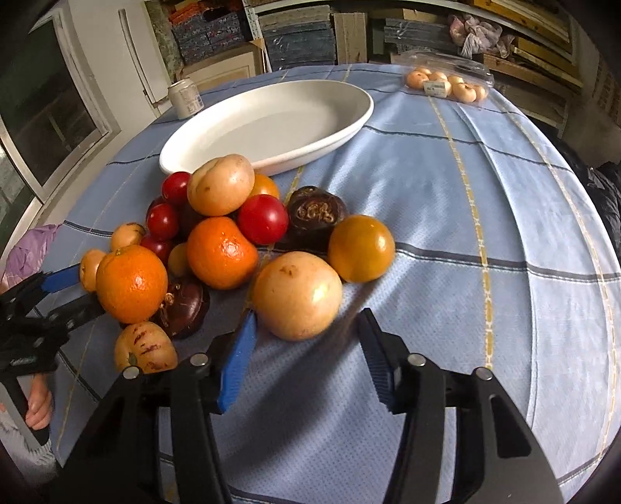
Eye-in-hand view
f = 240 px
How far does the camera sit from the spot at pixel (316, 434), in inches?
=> 3.6 in
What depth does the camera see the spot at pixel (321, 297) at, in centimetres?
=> 10.8 cm
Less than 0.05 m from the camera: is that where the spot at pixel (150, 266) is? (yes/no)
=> No
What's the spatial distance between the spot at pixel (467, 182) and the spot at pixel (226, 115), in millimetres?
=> 331 mm
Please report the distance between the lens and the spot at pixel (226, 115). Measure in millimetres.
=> 302 mm
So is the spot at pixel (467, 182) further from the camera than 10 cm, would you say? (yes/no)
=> Yes
